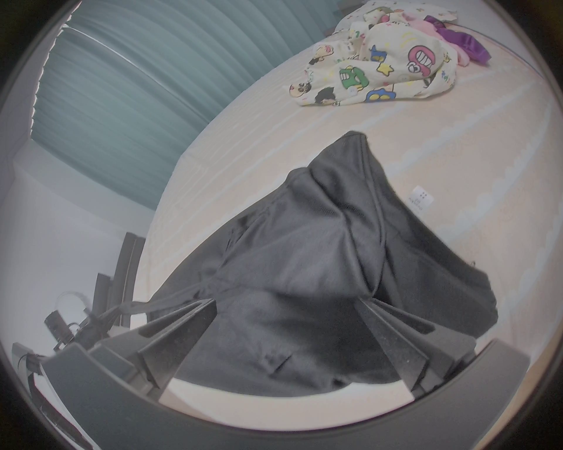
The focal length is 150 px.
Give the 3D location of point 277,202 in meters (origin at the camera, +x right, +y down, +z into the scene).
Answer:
(-0.005, -0.026, 0.168)

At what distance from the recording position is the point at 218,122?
696 mm

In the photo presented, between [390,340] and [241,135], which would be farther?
[241,135]

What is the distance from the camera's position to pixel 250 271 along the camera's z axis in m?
0.148

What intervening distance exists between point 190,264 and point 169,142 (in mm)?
1784

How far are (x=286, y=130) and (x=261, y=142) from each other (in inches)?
2.37

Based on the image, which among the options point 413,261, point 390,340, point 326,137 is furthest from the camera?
point 326,137

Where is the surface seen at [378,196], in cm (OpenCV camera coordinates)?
(8.2, -2.5, 11.3)

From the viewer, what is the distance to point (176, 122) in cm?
114.0

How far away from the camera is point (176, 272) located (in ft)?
0.825

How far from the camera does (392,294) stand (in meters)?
0.076

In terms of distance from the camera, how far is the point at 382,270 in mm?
85

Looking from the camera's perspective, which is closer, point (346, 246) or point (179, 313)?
point (179, 313)

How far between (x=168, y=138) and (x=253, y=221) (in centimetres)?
184.0

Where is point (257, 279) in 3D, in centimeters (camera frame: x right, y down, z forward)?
(-2.3, 5.1, 13.7)

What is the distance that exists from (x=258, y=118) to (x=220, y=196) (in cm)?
25.2

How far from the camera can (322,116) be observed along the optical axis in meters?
0.210

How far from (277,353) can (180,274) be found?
23.3 cm

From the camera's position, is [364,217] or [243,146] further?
[243,146]

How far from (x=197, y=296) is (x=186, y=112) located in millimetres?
1683

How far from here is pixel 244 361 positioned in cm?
10.8

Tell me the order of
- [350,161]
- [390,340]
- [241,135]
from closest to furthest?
[390,340]
[350,161]
[241,135]

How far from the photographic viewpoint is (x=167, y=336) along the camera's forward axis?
4.5cm
